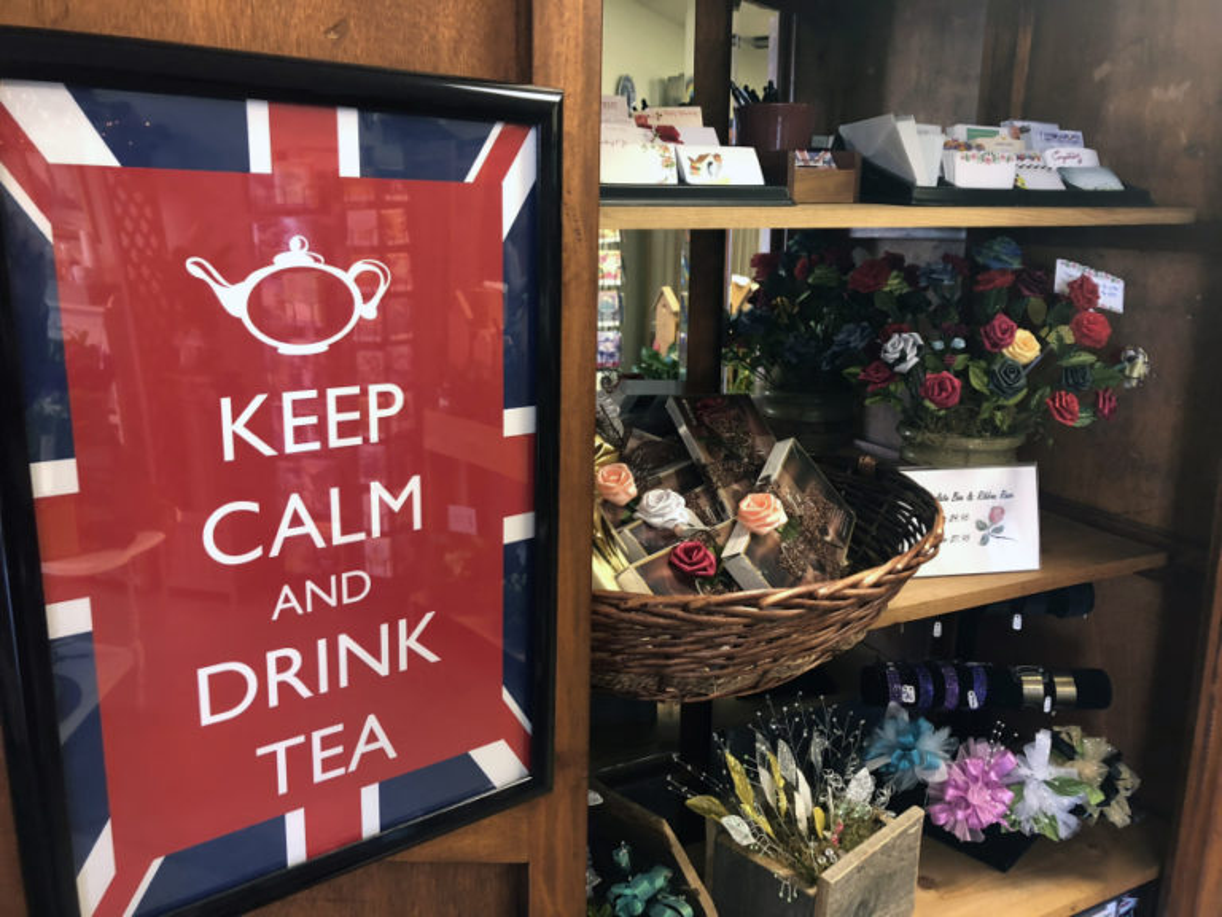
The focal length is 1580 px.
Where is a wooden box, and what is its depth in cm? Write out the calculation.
Position in the image: (642, 846)
Endpoints: (591, 790), (716, 909)
Span in the image = √((716 - 591)² + (909 - 790)²) = 173 px
True span ≈ 19.5 cm
Distance = focal length × true span / span in the image = 1580 × 19.5 / 173 = 178.1 cm
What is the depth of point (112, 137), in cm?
119.0
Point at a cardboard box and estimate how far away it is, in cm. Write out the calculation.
Position in the image: (797, 535)
Endpoints: (769, 588), (817, 465)
Span in the image = √((817 - 769)² + (588 - 465)²) = 132 px
True span ≈ 14.5 cm
Distance = focal length × true span / span in the image = 1580 × 14.5 / 132 = 173.6 cm
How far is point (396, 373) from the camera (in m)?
1.316
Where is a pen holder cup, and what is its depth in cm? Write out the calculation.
Position in the image: (775, 134)
Endpoints: (764, 179), (786, 102)
Span in the image = √((786 - 764)² + (179 - 102)²) = 80 px
True span ≈ 9.0 cm
Distance = focal length × true span / span in the image = 1580 × 9.0 / 80 = 177.8 cm
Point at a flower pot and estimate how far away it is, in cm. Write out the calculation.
Position in the image: (957, 449)
Endpoints: (899, 448), (1017, 451)
Span in the image = √((1017 - 899)² + (451 - 448)²) = 118 px
True span ≈ 15.3 cm
Distance = focal length × true span / span in the image = 1580 × 15.3 / 118 = 204.9 cm
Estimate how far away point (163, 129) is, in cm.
120.4
